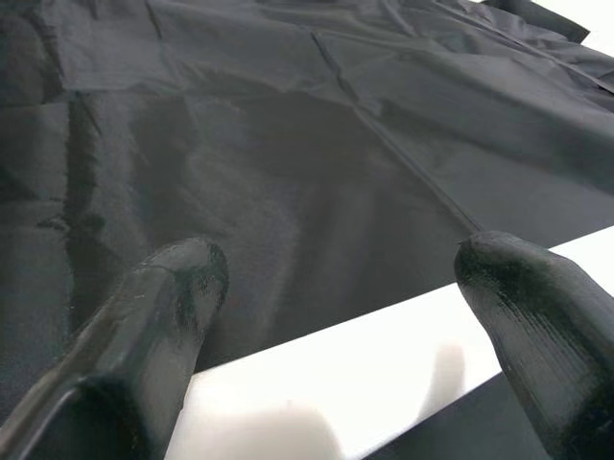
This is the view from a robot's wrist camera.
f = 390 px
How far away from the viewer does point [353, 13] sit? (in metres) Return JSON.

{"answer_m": 0.447}

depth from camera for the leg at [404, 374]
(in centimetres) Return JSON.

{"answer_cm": 10.9}

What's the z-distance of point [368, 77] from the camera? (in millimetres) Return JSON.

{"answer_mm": 345}

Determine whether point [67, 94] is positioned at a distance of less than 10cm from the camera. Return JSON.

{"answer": false}

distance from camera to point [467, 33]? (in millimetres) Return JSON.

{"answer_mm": 460}

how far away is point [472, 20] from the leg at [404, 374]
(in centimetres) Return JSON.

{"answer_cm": 54.0}

